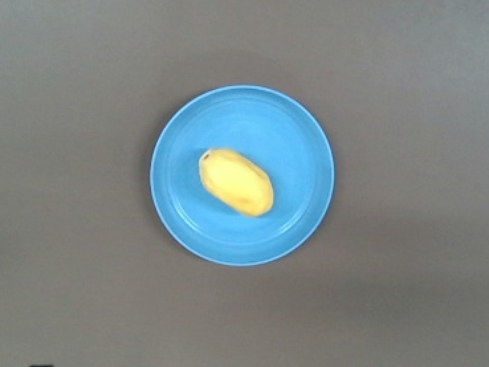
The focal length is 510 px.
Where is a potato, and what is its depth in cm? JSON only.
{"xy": [237, 182], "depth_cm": 51.6}
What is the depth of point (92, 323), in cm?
60.5
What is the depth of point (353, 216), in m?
0.595
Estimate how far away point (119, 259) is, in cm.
59.0
